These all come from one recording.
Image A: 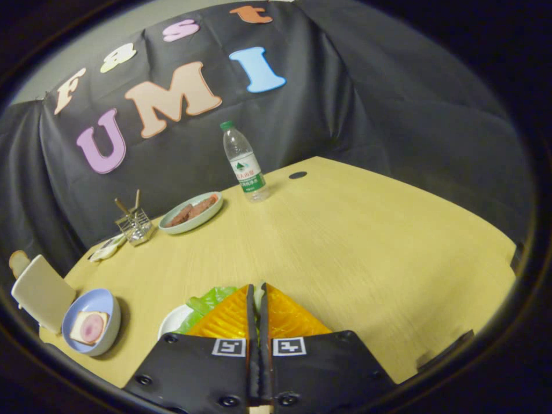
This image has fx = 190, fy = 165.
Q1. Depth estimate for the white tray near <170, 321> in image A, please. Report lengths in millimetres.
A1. 166

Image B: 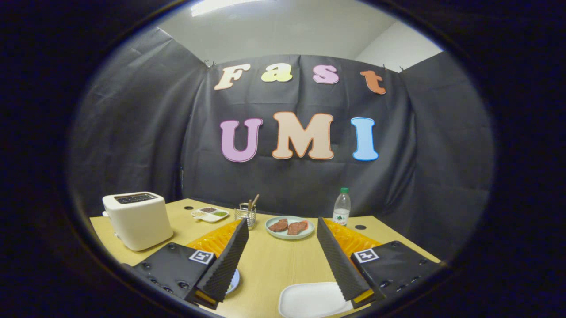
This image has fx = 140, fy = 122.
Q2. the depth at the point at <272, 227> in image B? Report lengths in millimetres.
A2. 560

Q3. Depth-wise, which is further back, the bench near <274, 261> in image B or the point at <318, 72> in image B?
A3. point at <318, 72> in image B

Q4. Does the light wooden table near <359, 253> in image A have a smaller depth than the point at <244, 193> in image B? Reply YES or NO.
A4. YES

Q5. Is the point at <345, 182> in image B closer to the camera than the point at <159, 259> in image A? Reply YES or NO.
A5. NO

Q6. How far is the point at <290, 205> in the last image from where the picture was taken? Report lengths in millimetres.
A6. 872

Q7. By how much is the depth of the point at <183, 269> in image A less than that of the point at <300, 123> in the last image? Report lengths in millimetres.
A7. 590

